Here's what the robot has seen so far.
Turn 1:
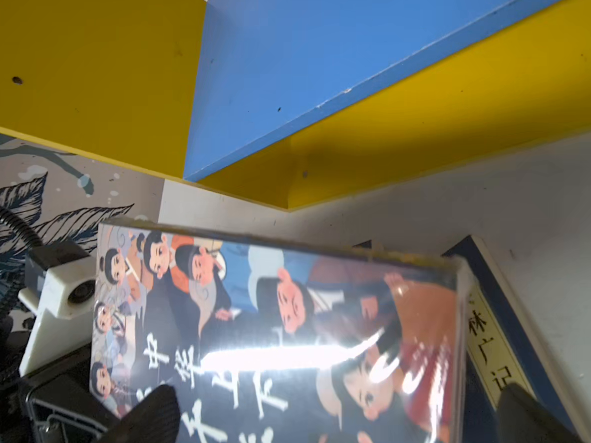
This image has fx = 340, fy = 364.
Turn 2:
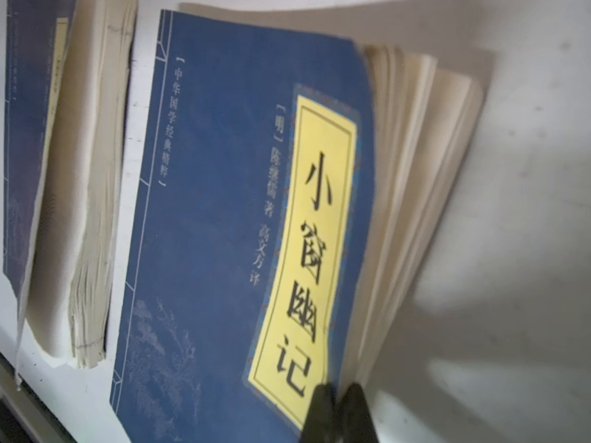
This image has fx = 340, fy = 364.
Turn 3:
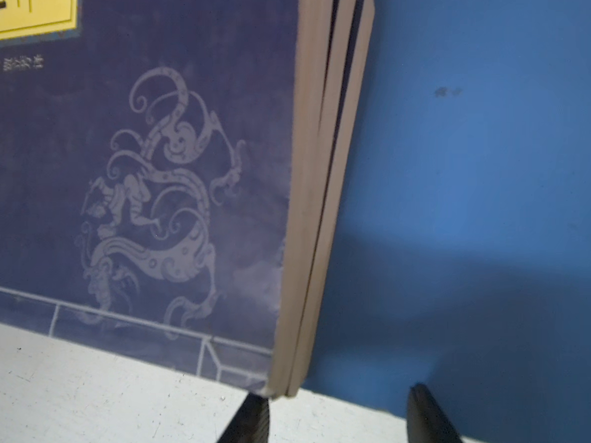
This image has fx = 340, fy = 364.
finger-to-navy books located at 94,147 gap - 9.8 centimeters
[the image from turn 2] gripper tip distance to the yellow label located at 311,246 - 4.1 centimeters
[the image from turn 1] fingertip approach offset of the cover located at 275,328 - 5.1 centimeters
